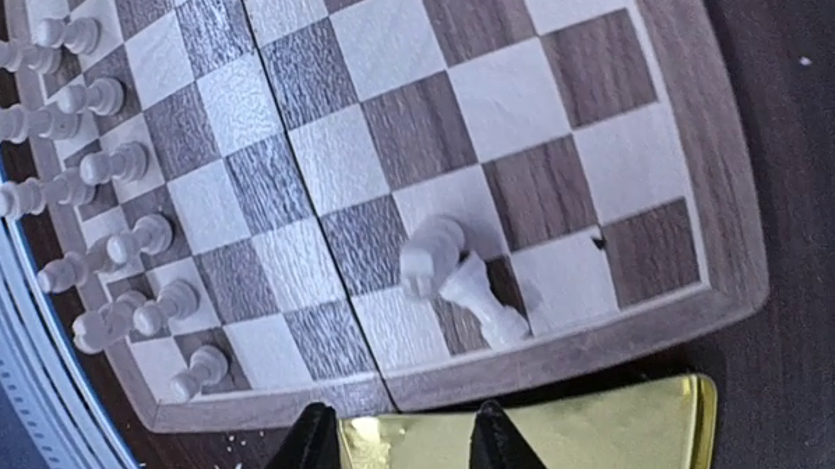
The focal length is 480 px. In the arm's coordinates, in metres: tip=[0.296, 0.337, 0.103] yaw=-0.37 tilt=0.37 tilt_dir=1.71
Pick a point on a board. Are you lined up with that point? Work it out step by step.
Board: at (367, 36)
Where the gripper would land: (437, 314)
Offset right in the picture ≈ -0.021 m
Offset up in the picture ≈ 0.092 m
Picture right, in the arm's axes = (cos(yaw), sin(yaw)) = (cos(-0.37), sin(-0.37)) = (0.932, -0.362)
Picture up, in the arm's axes = (-sin(yaw), cos(yaw)) = (0.362, 0.932)
Move = offset right × picture right + offset up × picture up = -0.021 × (0.932, -0.362) + 0.092 × (0.362, 0.932) = (0.014, 0.093) m
Target = tip + move = (0.296, 0.337) + (0.014, 0.093) = (0.310, 0.430) m
Distance to move = √(0.014² + 0.093²) = 0.094 m
Lined up (within 0.02 m)? 0.094 ≥ 0.02, so no
